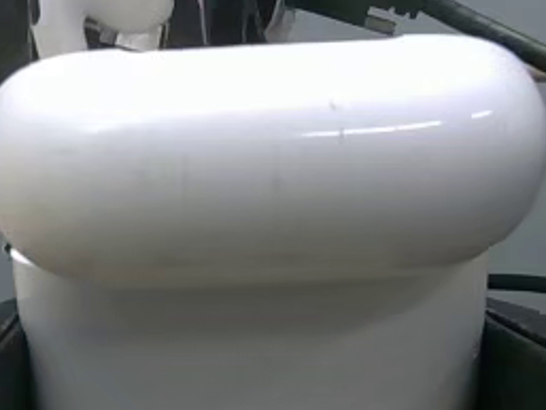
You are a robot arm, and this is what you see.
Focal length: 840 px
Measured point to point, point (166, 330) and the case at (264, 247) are 0.6 inches apart.
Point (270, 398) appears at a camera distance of 3.4 inches.
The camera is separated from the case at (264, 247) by 2.9 inches.
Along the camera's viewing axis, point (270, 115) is 2.9 inches out.
